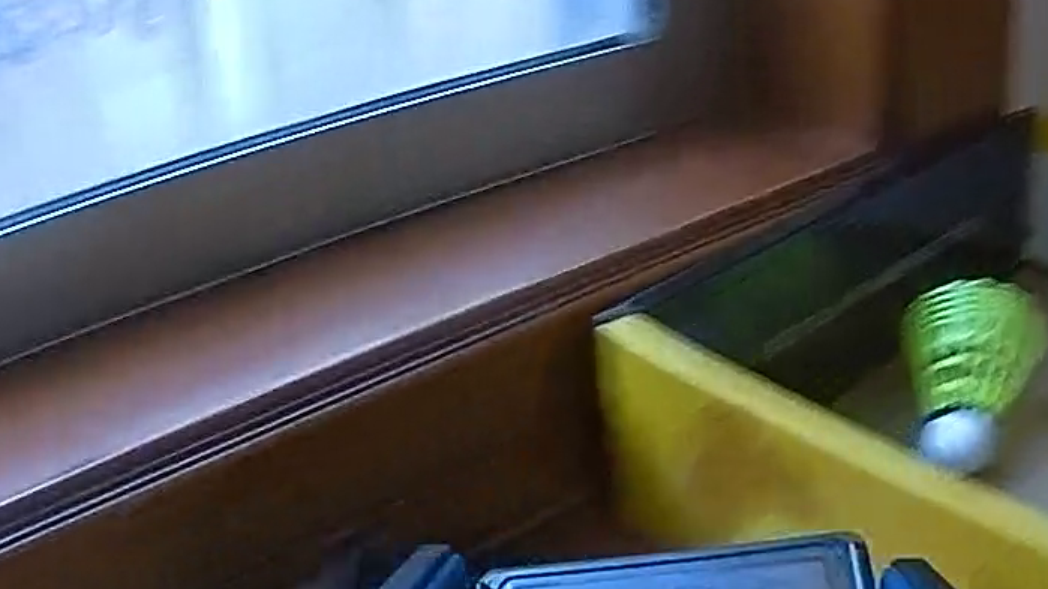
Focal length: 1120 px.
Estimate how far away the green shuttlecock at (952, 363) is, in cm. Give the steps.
True size: about 5.7 cm
Endpoints: (903, 340), (1018, 395)
Size in the image = sqrt((1018 - 903)^2 + (395 - 340)^2) = 127 px
Depth = focal length * true size / size in the image = 1120 * 5.7 / 127 = 50.3 cm
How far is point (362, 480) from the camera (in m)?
0.367
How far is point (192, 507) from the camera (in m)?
0.325
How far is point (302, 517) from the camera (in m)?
0.355
